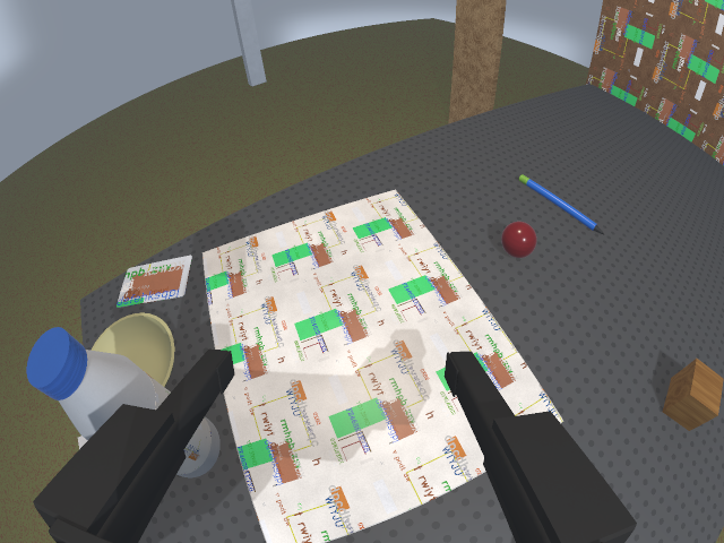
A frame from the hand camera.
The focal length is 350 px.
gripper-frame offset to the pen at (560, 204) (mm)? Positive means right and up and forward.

240, 81, 199

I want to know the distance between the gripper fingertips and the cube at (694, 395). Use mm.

266

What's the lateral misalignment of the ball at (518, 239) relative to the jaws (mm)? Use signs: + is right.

152

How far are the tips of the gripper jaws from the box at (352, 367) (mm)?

55

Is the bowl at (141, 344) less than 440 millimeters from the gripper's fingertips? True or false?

True

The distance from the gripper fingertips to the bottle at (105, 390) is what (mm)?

114

